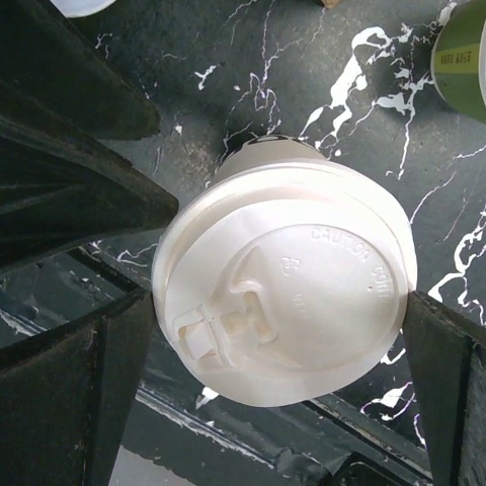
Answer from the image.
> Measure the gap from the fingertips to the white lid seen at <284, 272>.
Distance is 1.8cm.
